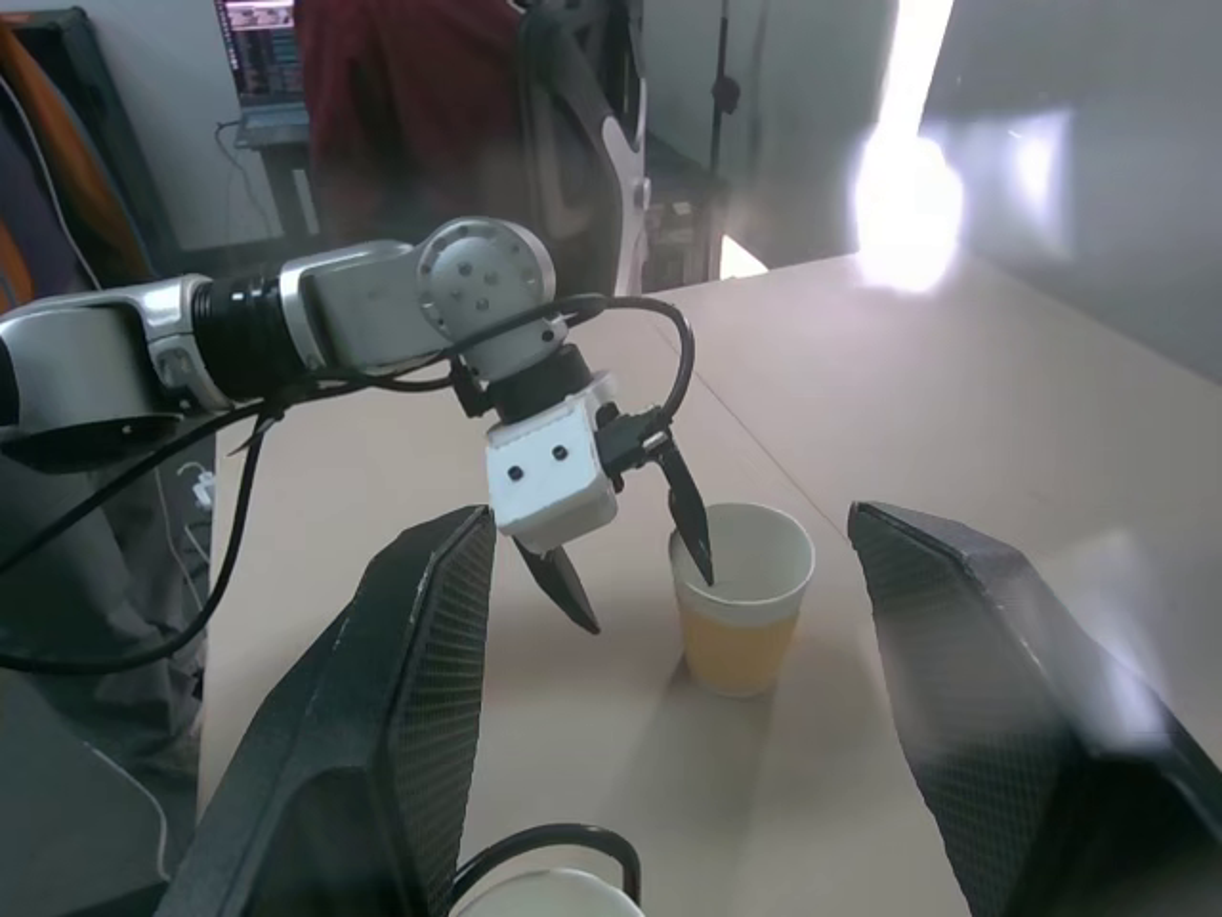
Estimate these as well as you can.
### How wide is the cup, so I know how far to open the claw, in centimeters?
About 5.9cm.

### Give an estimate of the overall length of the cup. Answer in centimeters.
About 9.9cm.

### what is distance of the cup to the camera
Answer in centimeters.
About 34.3cm.

